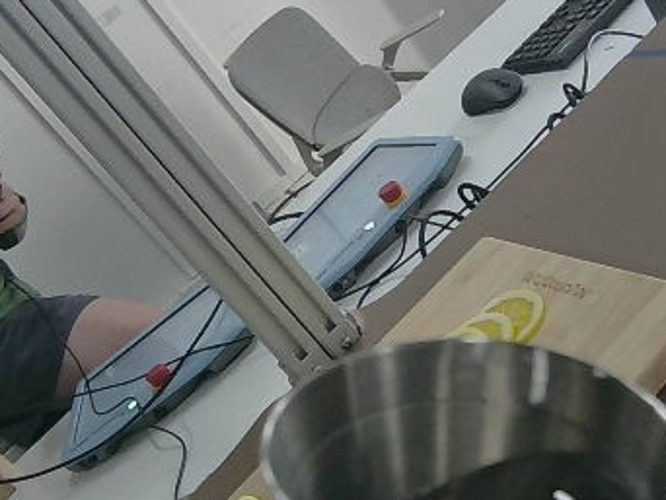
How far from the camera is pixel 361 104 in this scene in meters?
2.247

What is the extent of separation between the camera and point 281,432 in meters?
0.236

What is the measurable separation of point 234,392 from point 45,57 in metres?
0.545

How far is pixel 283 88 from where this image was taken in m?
2.147

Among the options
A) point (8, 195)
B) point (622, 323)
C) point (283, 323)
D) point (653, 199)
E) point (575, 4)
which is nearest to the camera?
point (622, 323)

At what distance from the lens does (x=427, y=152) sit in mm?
1161

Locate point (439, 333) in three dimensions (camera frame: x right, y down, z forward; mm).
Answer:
(75, 59, 637)

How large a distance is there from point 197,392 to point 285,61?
1244 mm

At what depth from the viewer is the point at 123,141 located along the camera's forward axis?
638 millimetres

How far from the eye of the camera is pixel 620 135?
72.8 centimetres

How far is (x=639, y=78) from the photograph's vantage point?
785 millimetres

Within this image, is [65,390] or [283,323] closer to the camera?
[283,323]

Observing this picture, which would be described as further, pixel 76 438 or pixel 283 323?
pixel 76 438

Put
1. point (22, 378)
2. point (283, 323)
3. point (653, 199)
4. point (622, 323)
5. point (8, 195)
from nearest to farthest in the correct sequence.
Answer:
point (622, 323) → point (653, 199) → point (283, 323) → point (8, 195) → point (22, 378)

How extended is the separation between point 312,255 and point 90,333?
1.649ft

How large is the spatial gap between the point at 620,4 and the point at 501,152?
30.7cm

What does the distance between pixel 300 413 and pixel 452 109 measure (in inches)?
44.26

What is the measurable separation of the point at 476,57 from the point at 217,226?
2.890ft

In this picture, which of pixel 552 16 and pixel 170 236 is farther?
pixel 552 16

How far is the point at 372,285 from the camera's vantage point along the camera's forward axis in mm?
1014

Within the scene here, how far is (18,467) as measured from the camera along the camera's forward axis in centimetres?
130.4

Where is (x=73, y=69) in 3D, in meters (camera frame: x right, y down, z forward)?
(-0.174, -0.122, 0.617)

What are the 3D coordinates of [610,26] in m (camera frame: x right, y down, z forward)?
(0.376, -0.304, 1.203)
